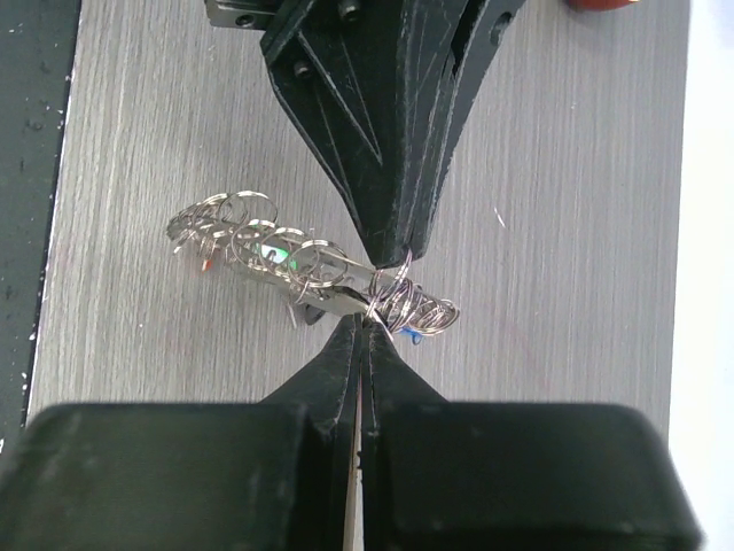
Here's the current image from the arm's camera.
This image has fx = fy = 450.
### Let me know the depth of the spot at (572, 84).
The spot at (572, 84) sits about 20.0 inches away.

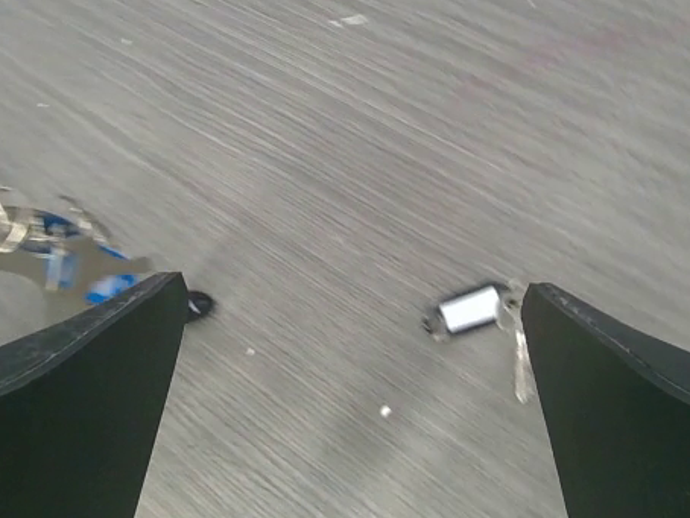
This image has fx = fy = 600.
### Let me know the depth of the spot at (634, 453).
The spot at (634, 453) sits about 3.6 inches away.

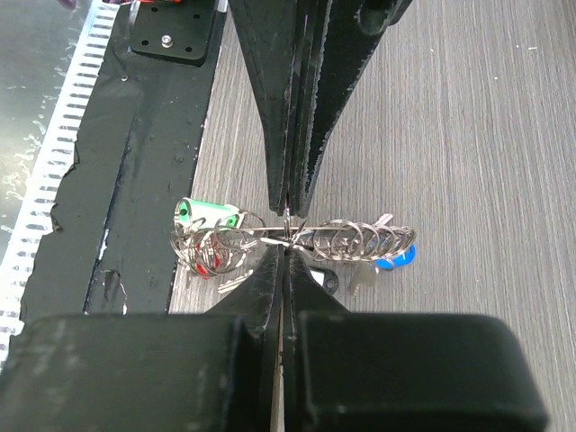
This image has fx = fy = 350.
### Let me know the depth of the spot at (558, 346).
The spot at (558, 346) sits about 11.4 inches away.

